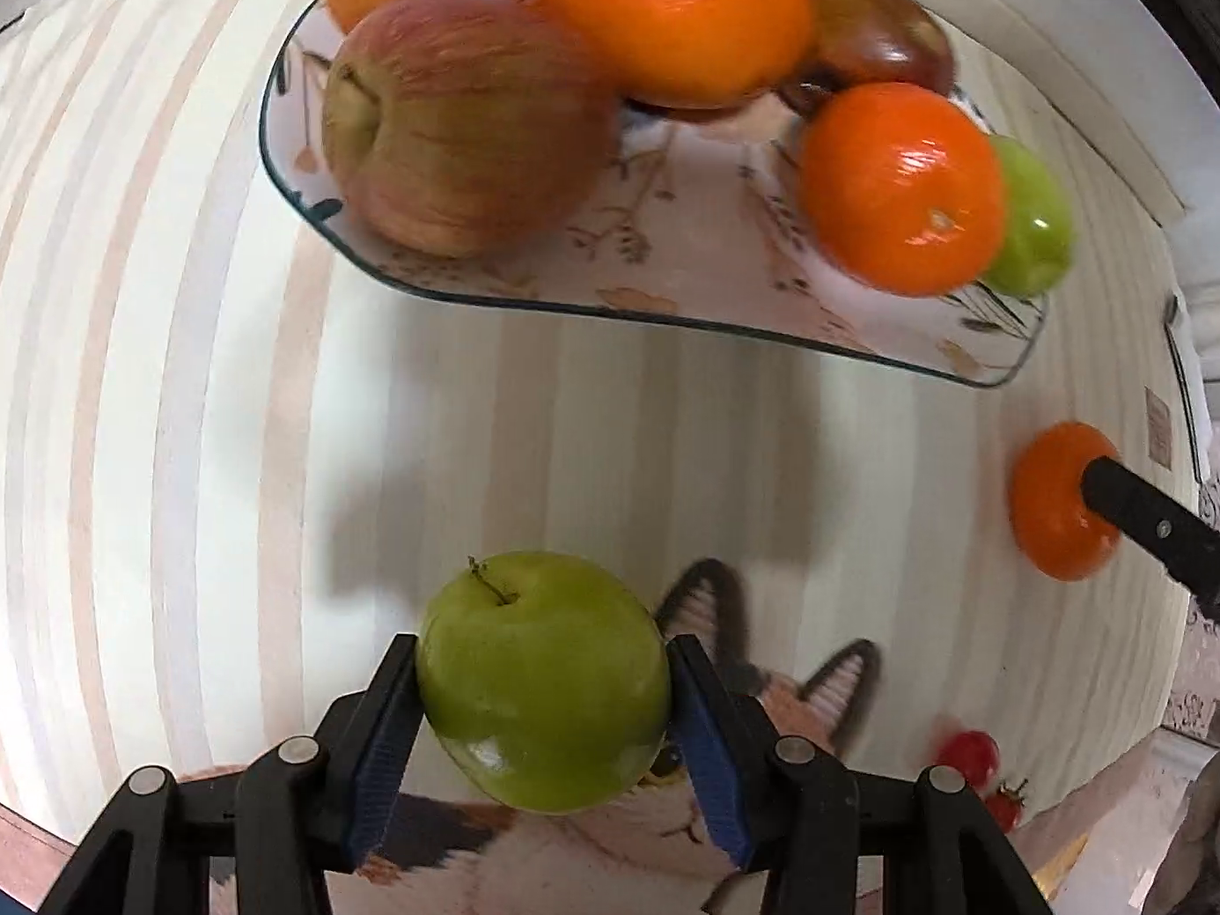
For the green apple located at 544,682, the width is 47 millimeters.
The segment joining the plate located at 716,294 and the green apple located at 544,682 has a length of 102 millimeters.
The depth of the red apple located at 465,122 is 75 millimeters.
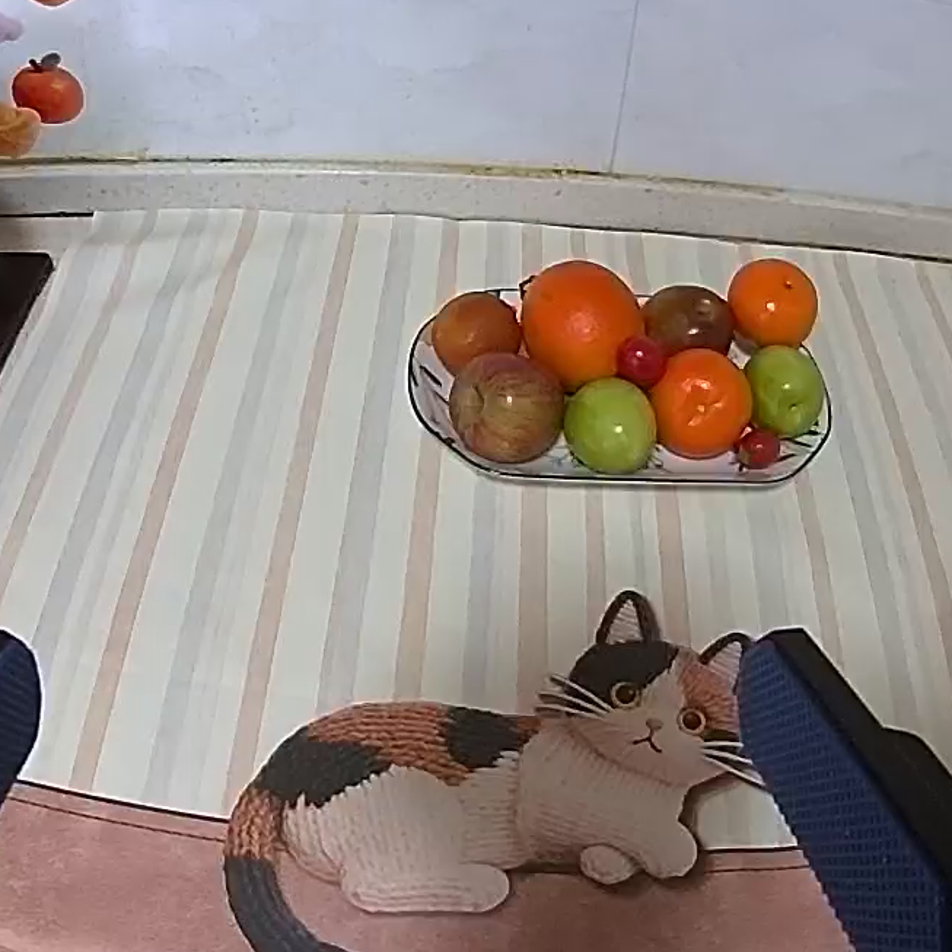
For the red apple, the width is 65 millimeters.
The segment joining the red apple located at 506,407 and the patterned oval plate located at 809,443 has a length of 202 millimeters.
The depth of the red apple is 491 millimeters.
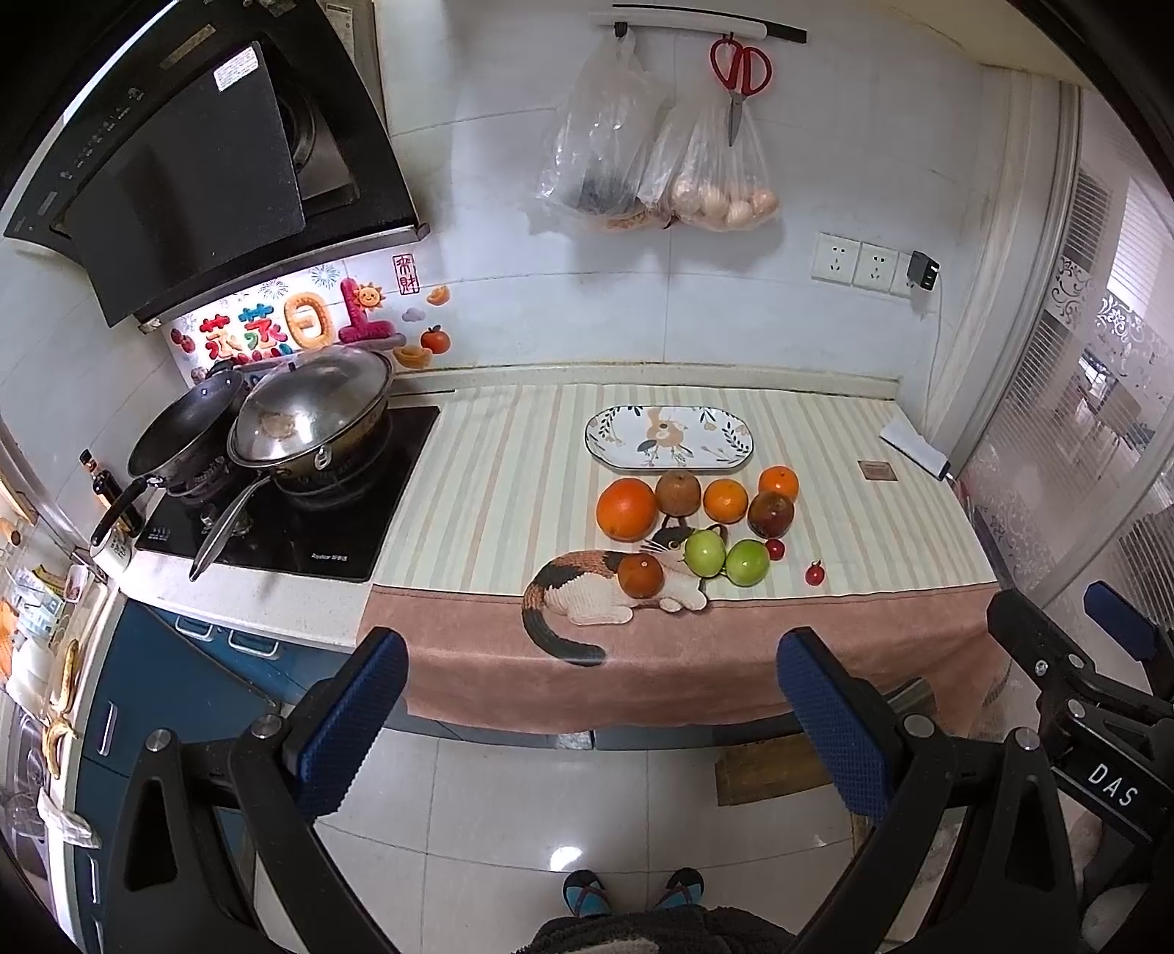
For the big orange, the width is 81 millimeters.
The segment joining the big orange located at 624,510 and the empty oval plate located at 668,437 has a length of 222 millimeters.
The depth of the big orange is 574 millimeters.
